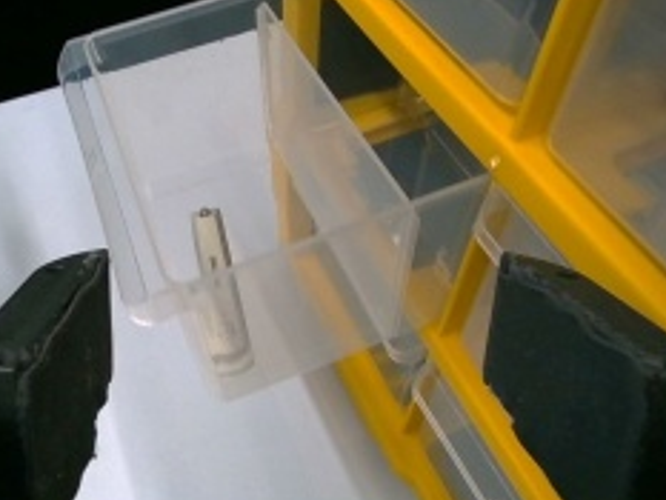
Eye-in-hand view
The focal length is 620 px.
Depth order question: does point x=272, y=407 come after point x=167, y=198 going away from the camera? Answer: Yes.
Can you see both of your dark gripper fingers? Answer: Yes, both are visible.
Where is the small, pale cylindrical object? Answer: Inside the open clear plastic drawer.
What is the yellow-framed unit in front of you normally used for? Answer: Storing and sorting small items.
